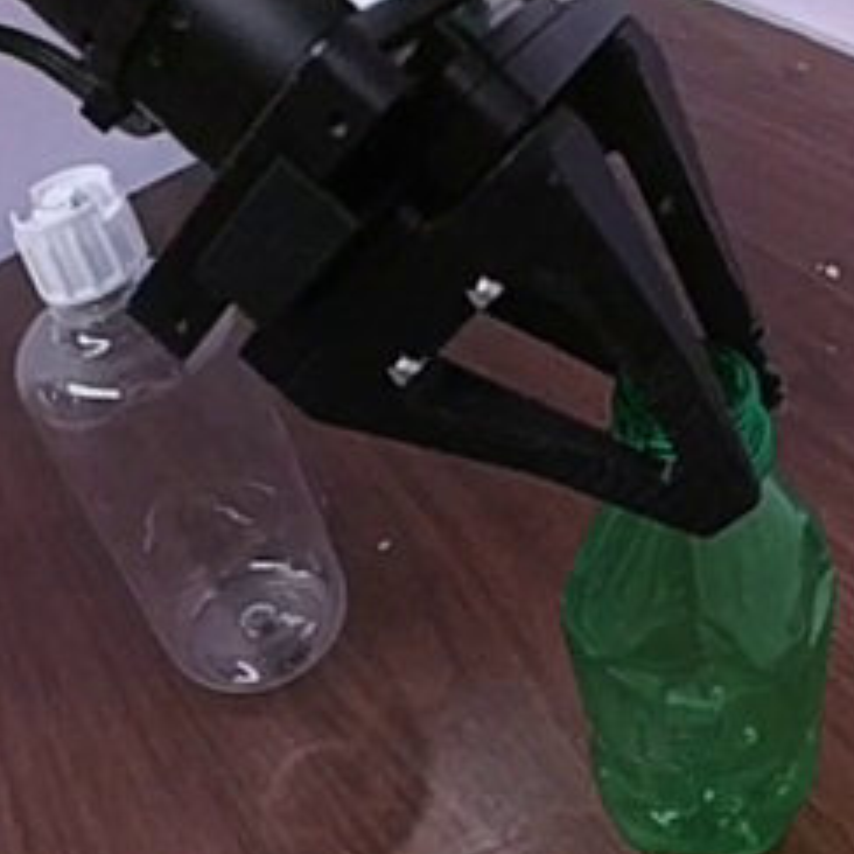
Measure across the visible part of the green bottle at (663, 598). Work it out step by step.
Actual size ≈ 5.8 cm
Endpoints: (569, 587), (833, 620)
Apparent size = sqrt((833 - 569)^2 + (620 - 587)^2) = 266 px
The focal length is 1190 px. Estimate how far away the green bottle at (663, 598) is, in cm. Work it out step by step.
Distance = focal length * actual size / apparent size = 1190 * 5.8 / 266 = 25.9 cm
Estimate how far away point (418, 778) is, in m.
0.371
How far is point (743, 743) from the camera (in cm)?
26.6
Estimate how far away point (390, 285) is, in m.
0.178
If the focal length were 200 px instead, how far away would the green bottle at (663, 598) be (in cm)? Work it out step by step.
Distance = focal length * actual size / apparent size = 200 * 5.8 / 266 = 4.4 cm
